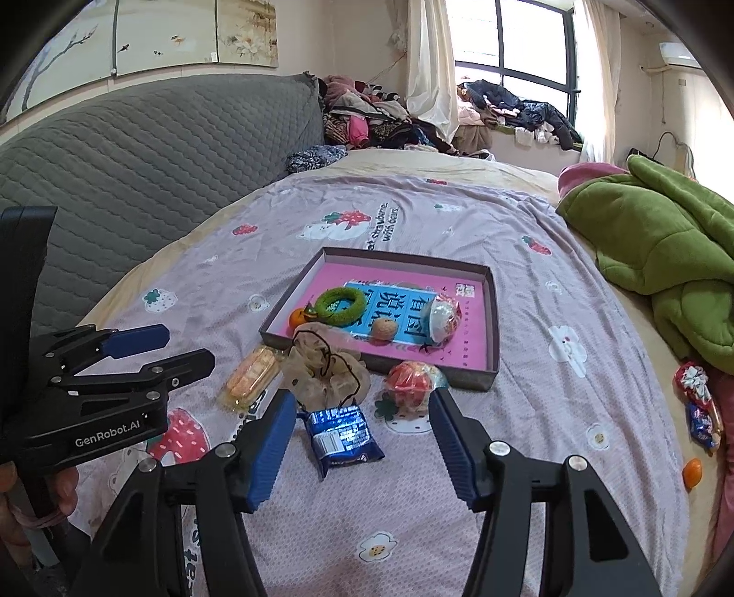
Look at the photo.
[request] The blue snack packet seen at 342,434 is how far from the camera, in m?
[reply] 0.240
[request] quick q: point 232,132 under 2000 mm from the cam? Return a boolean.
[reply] true
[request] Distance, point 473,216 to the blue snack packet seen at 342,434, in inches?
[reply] 24.2
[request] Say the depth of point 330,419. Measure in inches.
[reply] 9.7
